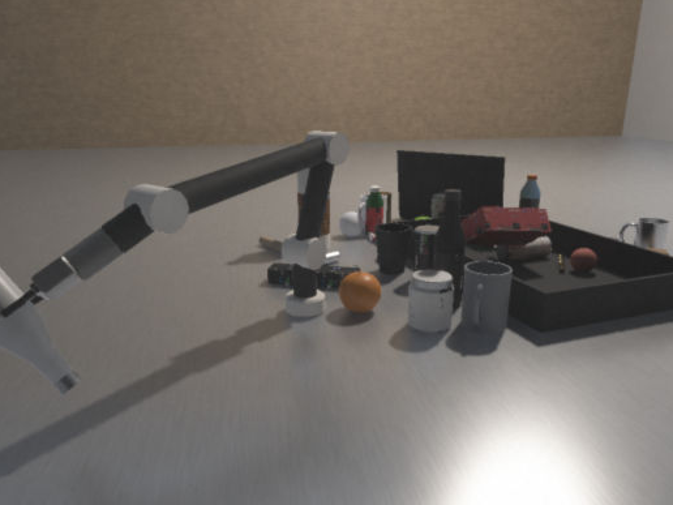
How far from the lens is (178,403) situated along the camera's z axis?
762mm

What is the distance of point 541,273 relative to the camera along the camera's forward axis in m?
1.309

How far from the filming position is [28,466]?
629 mm

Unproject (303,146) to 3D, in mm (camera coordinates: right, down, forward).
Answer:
(-59, -185, 980)

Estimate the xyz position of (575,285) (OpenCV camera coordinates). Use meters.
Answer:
(0.524, 0.072, 1.229)

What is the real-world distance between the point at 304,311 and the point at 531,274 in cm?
57.3

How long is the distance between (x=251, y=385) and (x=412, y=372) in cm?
24.8

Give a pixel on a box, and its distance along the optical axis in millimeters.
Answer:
[505, 226], 1262 millimeters

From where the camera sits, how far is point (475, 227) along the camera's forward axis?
1282mm

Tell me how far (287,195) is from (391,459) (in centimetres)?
178.7

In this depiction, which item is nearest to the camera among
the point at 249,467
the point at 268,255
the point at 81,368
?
the point at 249,467

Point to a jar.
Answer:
(431, 300)

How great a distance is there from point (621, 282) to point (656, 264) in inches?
9.90

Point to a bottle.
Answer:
(373, 210)

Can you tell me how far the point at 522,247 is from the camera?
138.3cm

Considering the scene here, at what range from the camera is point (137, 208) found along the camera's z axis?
2.354 ft

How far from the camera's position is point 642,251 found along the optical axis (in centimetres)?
124.5

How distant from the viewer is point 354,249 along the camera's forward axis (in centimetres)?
152.1

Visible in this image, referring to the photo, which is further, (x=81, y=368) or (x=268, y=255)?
(x=268, y=255)

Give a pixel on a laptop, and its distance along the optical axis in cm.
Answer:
[448,174], 172.7 cm

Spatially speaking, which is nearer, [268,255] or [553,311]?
[553,311]
